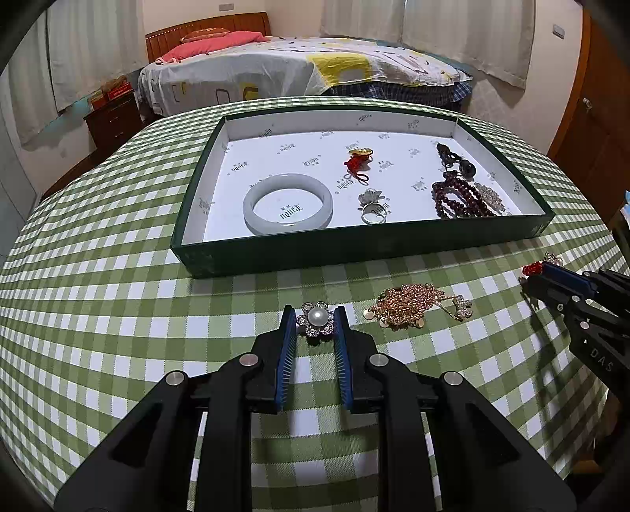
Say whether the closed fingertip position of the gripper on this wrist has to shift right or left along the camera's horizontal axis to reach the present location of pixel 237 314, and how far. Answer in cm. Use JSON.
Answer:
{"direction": "left", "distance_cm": 4.6}

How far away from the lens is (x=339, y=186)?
0.678ft

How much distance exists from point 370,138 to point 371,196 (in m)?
0.137

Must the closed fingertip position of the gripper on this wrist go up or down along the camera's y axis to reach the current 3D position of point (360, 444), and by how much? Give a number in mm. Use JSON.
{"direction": "down", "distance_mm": 59}

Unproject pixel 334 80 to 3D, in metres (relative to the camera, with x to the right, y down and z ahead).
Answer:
(0.046, -0.416, 0.471)

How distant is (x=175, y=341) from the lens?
4.78 inches

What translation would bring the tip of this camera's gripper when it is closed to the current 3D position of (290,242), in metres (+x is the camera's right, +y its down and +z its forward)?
(-0.013, -0.041, 0.000)

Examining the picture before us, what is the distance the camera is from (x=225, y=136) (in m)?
0.253

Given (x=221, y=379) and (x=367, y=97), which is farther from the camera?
(x=367, y=97)

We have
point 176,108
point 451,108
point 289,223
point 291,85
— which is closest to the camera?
point 289,223

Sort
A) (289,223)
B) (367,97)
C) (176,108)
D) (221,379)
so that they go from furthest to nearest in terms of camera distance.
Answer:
(176,108) > (367,97) > (289,223) > (221,379)

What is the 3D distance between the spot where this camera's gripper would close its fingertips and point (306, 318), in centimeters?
0.5

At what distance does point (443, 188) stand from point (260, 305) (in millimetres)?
191

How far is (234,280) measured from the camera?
0.490 feet

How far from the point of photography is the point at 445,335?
12.6 cm

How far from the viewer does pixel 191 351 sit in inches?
4.68

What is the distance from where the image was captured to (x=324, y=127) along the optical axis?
10.83 inches

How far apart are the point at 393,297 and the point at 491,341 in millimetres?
77

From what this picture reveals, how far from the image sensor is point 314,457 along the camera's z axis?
0.087 meters

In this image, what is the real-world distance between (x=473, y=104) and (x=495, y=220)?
1753mm

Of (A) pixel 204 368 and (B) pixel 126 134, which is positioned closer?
(A) pixel 204 368

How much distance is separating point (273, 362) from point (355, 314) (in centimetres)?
7.1

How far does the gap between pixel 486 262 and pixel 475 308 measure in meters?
0.048

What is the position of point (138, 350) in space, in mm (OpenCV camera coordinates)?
(-112, 61, 115)

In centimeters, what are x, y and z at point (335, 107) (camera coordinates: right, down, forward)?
(2.5, -18.1, 25.9)

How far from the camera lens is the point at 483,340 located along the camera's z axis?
122 mm
